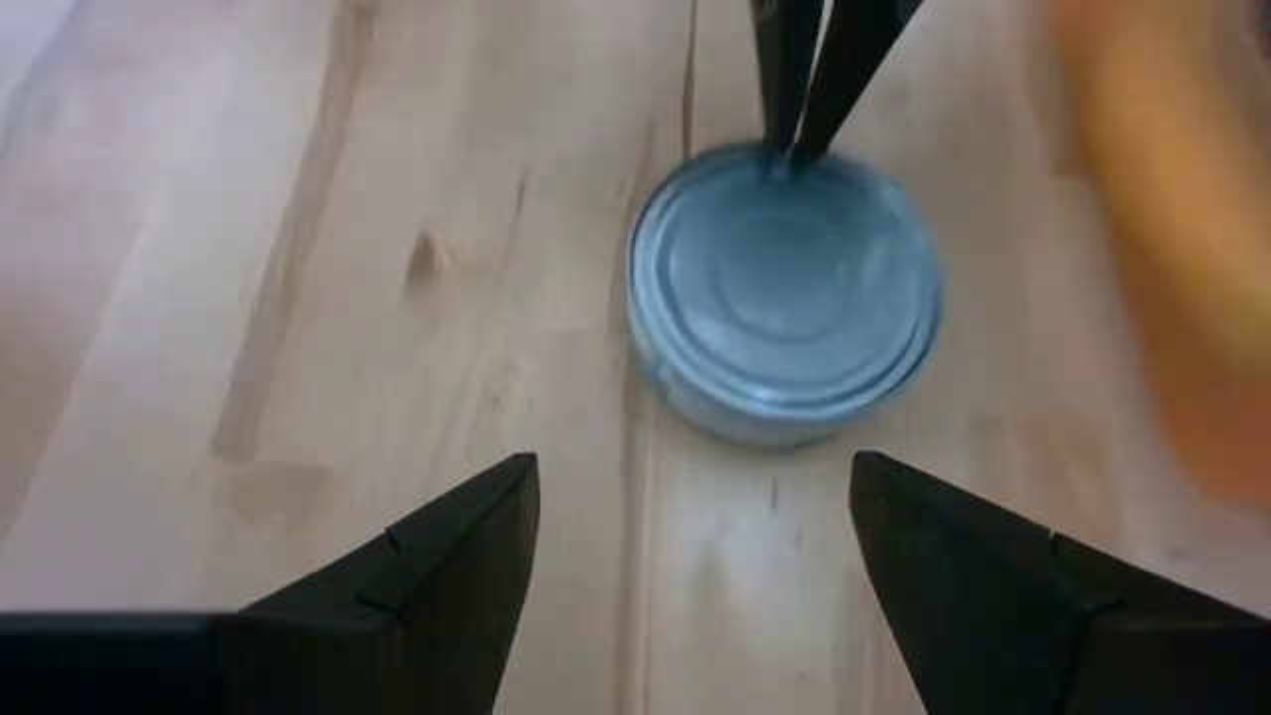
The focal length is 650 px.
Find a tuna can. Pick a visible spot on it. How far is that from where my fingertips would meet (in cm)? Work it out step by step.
Where the fingertips would meet: at (700, 476), depth ≈ 11.0 cm
Tuna can: at (783, 267), depth ≈ 17.3 cm
Forward = object depth - fingertip depth = 17.3 - 11.0 = 6.3 cm
Right of the fingertips ≈ 2.8 cm
Down from the fingertips ≈ -4.5 cm
Total distance = √(forward² + right² + down²) = √(6.3² + 2.8² + (-4.5)²) = 8.2 cm
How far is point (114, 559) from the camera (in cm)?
16.8
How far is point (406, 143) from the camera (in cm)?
22.3
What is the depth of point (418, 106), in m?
0.23
